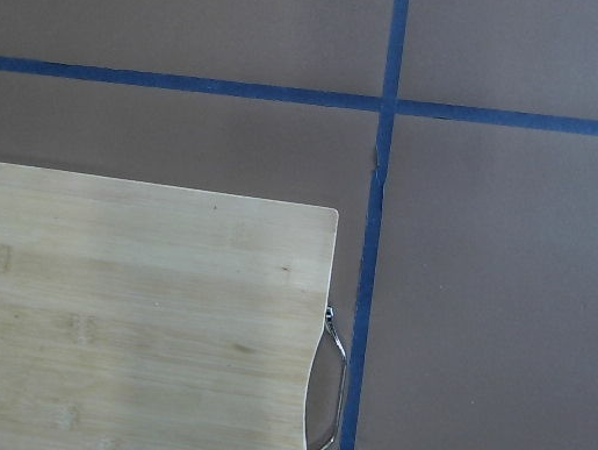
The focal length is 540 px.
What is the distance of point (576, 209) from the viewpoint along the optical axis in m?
0.362

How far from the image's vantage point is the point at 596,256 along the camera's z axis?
36.1 centimetres

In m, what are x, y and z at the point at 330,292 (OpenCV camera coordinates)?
(0.021, 0.046, 0.368)

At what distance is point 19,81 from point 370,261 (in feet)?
0.908

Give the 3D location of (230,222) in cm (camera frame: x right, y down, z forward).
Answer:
(-4.6, -0.2, 35.9)

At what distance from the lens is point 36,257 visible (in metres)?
0.363

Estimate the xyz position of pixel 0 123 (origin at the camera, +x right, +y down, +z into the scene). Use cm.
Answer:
(-21.0, -7.1, 37.7)

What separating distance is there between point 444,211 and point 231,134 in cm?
15.5

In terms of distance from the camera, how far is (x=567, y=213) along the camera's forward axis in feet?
1.188

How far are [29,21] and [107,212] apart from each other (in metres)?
0.149

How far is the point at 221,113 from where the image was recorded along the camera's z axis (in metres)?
0.371

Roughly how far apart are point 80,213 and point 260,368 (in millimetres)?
159

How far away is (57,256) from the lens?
36.3 centimetres

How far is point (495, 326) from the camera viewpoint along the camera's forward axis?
364mm

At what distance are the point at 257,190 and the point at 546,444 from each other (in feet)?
0.850

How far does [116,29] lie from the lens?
0.374 meters

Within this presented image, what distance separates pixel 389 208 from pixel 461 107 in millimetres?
85

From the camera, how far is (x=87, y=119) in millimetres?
374
